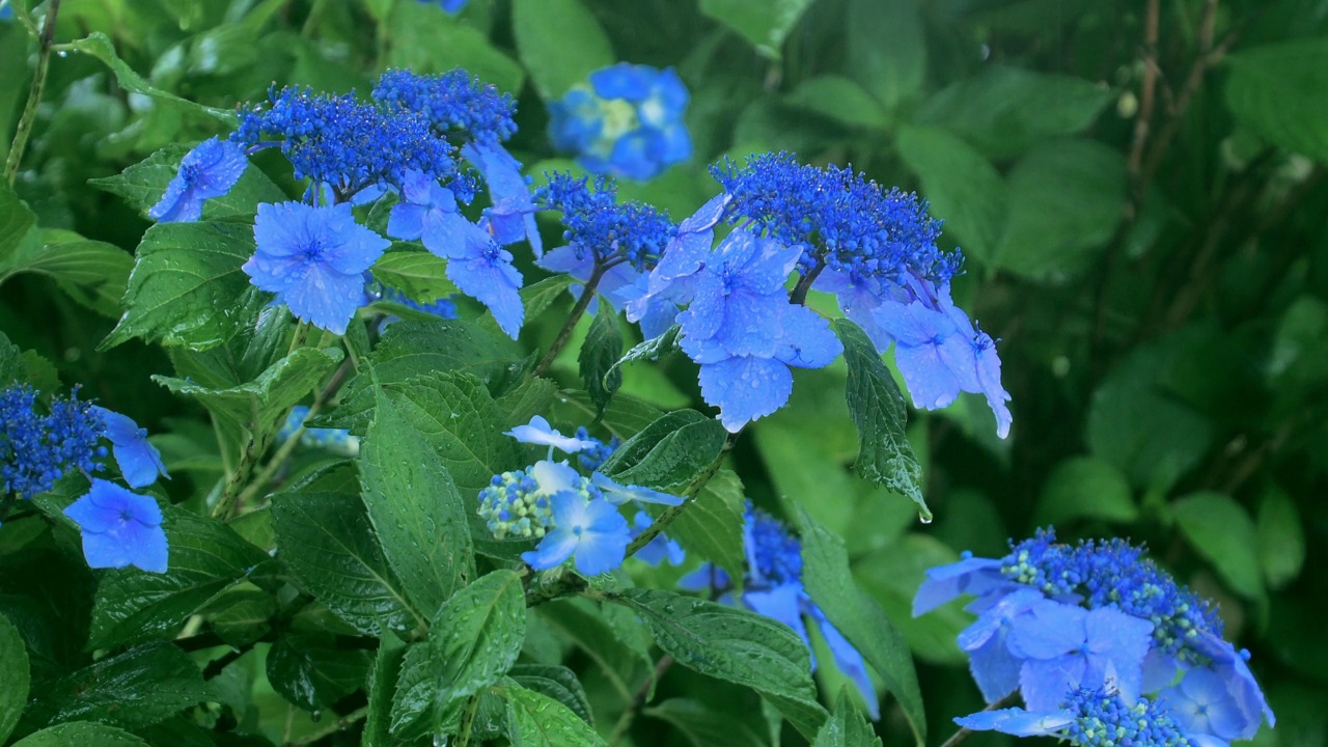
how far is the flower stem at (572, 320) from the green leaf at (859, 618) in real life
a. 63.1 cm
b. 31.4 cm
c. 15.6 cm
c. 15.6 cm
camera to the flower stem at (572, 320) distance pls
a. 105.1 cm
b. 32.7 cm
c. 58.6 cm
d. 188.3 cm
c. 58.6 cm
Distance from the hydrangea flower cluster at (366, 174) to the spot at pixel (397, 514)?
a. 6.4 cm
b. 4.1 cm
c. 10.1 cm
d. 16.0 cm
c. 10.1 cm
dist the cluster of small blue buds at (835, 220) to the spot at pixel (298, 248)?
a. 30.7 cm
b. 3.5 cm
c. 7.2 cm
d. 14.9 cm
d. 14.9 cm
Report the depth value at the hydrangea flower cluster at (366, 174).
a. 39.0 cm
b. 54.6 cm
b. 54.6 cm
